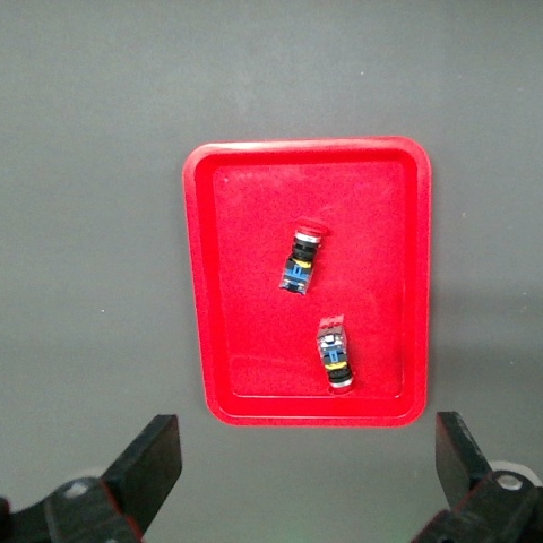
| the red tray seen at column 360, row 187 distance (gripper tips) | 36.6cm. |
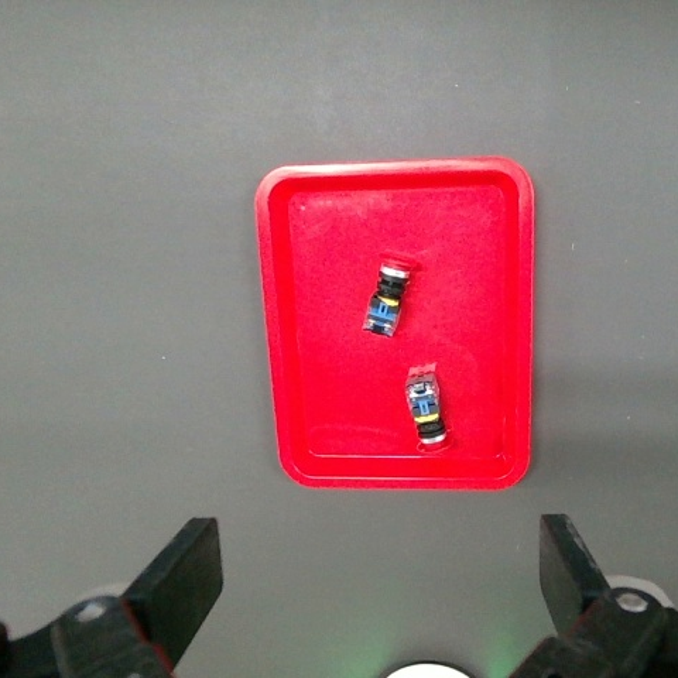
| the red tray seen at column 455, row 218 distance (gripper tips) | 42.3cm. |
